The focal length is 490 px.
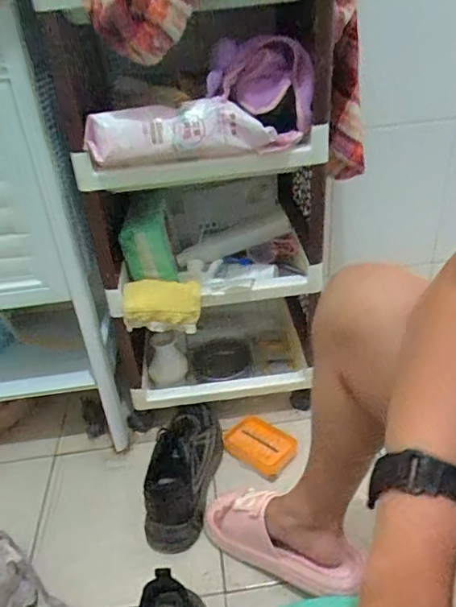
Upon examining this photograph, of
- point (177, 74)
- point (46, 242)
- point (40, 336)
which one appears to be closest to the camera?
point (177, 74)

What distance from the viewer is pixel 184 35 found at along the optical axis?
0.515m

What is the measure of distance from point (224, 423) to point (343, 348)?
1.759 feet

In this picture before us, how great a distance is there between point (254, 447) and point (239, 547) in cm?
18.2

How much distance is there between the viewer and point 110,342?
871mm

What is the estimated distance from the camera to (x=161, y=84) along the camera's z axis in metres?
0.569

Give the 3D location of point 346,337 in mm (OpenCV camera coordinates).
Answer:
(103, 30, 420)

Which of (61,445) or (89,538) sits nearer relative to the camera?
(89,538)

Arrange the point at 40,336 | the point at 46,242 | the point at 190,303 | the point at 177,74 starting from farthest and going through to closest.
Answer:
the point at 40,336, the point at 190,303, the point at 46,242, the point at 177,74

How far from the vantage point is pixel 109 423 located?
0.932 m

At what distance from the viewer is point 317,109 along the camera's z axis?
0.592 meters

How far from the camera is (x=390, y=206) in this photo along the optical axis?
0.859 metres

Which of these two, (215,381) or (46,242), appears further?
(215,381)

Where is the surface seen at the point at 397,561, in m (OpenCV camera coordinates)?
(0.095, 0.144, 0.271)

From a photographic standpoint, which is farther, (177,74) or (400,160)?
(400,160)

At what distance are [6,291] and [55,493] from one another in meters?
0.387

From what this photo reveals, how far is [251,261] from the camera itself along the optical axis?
32.85 inches

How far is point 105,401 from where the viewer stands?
0.912 m

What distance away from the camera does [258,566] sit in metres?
0.690

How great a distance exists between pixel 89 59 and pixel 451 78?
0.637 m

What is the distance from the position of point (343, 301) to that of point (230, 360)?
1.979ft

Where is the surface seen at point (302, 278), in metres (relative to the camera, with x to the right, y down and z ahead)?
(0.119, -0.039, 0.777)

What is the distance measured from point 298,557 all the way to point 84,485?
0.407 m
